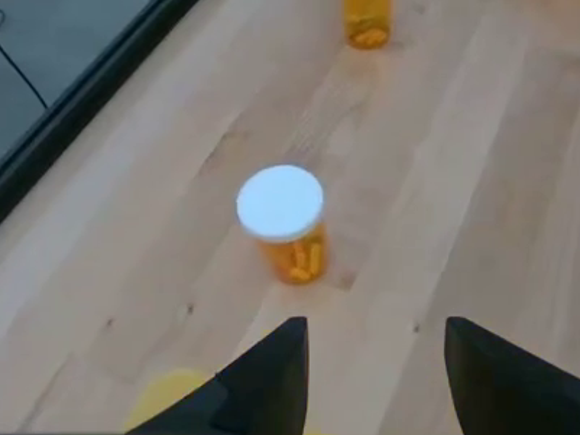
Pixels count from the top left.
Measured across, the white cap comes to 1.7 in.
The amber medicine bottle at (359, 25) lies at roughly 14.4 in from the camera.
Seen from the camera, the white cap lies at a depth of 9.5 in.
